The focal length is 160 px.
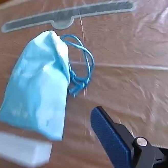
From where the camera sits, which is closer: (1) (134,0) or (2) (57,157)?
(2) (57,157)

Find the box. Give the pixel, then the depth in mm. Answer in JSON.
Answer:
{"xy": [17, 148], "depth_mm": 166}

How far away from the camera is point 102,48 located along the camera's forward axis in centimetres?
24.2

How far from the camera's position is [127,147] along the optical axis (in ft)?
0.267

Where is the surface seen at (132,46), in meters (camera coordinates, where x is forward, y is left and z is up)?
(0.235, -0.078, 0.053)

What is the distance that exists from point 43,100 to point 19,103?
0.120 ft

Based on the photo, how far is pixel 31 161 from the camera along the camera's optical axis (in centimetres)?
16.1

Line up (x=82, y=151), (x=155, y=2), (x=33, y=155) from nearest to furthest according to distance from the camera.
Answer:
(x=33, y=155)
(x=82, y=151)
(x=155, y=2)

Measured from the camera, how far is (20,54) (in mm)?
263

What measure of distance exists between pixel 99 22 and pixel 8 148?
235 mm

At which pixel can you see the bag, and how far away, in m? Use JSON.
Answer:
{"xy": [39, 86], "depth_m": 0.184}

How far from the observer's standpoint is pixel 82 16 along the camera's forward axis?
10.49 inches

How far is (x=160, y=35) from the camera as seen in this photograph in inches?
9.13

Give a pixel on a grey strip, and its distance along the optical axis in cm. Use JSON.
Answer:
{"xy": [67, 15], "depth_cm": 27.2}

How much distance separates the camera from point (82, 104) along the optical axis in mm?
222

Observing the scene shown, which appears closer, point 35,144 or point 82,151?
point 35,144

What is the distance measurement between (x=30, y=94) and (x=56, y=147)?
86 millimetres

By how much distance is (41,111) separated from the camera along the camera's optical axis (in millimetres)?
178

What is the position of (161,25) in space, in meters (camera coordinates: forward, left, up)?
(0.236, -0.142, 0.090)

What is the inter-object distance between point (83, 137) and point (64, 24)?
0.188 m
